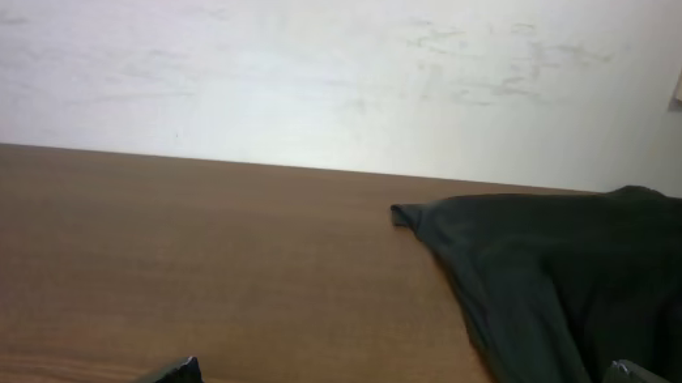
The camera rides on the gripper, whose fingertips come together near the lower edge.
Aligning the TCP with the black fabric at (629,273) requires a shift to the right.
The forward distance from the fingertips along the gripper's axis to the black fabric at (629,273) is 0.282 metres.
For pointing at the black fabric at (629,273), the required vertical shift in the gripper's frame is down.
